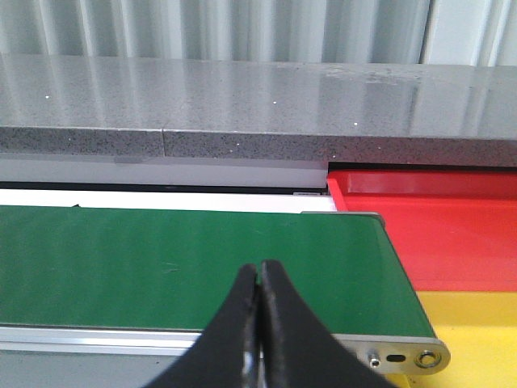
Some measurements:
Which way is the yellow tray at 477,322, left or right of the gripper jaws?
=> right
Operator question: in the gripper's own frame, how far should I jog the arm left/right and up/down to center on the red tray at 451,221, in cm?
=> 23.7 right / 14.2 down
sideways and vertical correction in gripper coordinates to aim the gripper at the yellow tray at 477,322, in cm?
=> 18.3 right / 15.5 down
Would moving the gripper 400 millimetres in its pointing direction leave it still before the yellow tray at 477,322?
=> nope
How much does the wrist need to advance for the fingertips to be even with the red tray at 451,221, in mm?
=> 339
